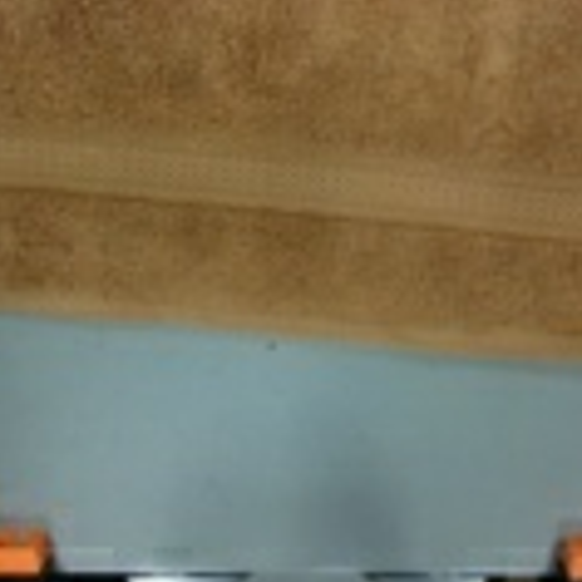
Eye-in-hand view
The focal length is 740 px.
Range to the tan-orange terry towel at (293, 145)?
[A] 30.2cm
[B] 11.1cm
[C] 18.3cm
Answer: A
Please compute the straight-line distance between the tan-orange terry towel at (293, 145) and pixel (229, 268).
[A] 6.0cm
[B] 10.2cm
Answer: A
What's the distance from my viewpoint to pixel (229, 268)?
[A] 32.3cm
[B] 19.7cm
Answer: A
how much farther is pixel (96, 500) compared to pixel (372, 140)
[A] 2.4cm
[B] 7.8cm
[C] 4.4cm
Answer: B
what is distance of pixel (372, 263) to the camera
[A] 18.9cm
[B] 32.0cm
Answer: B
